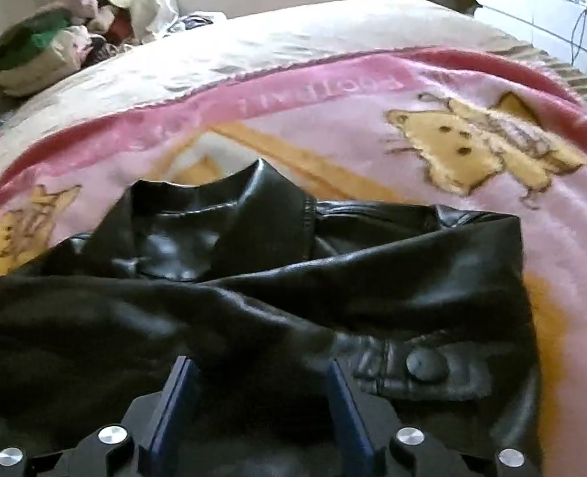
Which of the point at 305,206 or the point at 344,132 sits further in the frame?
the point at 344,132

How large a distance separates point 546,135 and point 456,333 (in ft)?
0.992

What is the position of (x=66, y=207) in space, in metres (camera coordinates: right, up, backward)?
(-0.281, 0.047, -0.381)

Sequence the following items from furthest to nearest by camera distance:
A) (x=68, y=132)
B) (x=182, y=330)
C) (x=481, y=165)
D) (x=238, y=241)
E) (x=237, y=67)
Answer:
(x=237, y=67) → (x=68, y=132) → (x=481, y=165) → (x=238, y=241) → (x=182, y=330)

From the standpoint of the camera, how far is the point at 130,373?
0.540 ft

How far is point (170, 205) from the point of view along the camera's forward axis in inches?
12.25

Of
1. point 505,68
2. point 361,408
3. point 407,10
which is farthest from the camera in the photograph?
point 407,10

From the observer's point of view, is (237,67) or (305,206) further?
(237,67)

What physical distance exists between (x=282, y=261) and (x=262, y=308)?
5.7cm

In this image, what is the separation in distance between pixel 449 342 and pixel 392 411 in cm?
7.8

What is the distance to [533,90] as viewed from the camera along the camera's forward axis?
1.140 ft

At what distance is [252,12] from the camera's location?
2210mm

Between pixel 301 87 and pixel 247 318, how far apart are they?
1.329 feet

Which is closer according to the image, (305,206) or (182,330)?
(182,330)

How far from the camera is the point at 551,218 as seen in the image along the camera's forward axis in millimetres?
228

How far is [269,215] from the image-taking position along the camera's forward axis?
9.47 inches

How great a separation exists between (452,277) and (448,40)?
0.697 metres

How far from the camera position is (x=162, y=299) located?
0.620 ft

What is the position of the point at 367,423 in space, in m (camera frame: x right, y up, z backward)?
(0.019, -0.045, -0.078)

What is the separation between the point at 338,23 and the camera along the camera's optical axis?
86.2cm

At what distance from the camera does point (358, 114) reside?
38.8 cm

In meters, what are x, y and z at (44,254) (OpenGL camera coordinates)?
(-0.227, -0.008, -0.269)

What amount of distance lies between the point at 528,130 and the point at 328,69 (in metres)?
0.316
